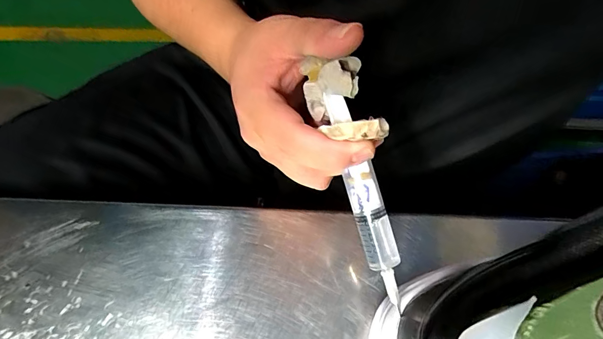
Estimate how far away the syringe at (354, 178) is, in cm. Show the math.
Opposite edges: (348, 57), (399, 313)
Physical size ≈ 13.2 cm
Size in pixels = sqrt((399 - 348)^2 + (313 - 57)^2) = 261 px
Focal length ≈ 360 px
Depth = focal length * physical size / size in pixels = 360 * 13.2 / 261 = 18.2 cm
